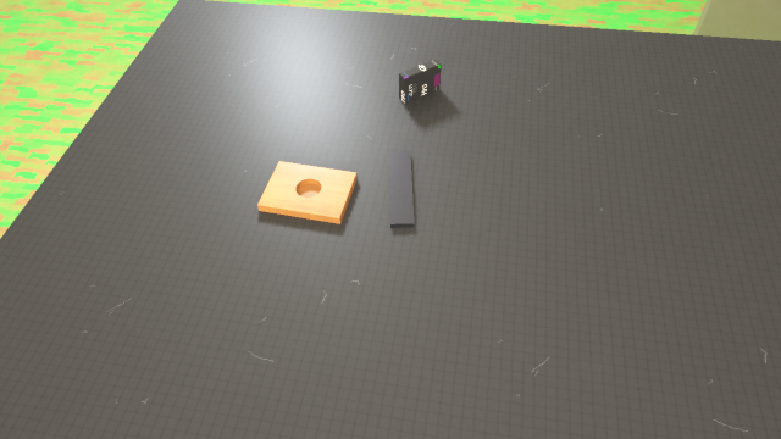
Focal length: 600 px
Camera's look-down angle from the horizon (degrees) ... 50°
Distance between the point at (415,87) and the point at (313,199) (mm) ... 205 mm
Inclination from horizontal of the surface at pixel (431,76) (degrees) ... 90°
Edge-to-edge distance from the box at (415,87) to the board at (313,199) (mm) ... 136 mm
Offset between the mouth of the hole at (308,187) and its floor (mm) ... 7 mm
